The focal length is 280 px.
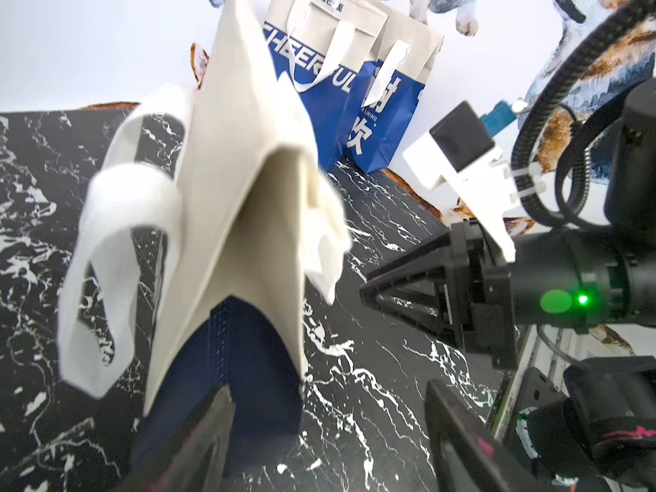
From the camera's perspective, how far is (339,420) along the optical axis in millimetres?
283

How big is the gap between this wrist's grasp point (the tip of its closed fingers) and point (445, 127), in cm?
14.7

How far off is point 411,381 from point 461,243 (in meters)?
0.22

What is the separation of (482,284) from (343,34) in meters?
0.42

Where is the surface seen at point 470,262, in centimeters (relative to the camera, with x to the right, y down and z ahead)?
(9.1, 1.0, 17.4)

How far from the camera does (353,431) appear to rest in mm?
280

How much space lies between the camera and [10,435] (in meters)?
0.20

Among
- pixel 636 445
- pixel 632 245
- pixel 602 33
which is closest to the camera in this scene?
pixel 602 33

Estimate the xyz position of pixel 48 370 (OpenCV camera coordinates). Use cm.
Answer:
(-22.5, 9.4, 22.6)

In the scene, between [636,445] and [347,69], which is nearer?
[636,445]

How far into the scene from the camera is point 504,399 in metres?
0.36

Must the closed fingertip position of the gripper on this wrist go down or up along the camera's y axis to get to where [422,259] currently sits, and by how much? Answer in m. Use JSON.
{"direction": "up", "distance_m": 0.040}

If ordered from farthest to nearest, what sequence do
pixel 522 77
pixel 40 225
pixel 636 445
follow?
pixel 522 77 → pixel 40 225 → pixel 636 445

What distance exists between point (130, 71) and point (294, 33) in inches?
11.45

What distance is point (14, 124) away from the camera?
371mm

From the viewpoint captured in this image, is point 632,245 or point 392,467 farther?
point 392,467

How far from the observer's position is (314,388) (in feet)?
0.96

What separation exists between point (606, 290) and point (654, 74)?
17.57 inches

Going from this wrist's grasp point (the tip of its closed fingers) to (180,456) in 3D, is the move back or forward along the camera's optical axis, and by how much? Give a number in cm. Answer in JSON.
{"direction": "back", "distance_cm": 3.0}

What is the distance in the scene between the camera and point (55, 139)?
378 millimetres

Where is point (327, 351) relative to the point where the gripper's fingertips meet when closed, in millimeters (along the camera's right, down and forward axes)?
(-2, 66, 227)

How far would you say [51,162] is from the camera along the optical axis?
35.1cm

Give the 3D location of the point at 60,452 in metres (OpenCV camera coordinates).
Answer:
(-0.191, 0.138, 0.201)

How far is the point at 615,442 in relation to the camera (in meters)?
0.23

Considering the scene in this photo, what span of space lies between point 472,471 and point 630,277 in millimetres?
147

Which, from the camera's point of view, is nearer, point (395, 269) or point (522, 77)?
point (395, 269)

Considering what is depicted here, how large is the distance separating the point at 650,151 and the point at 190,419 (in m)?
0.20
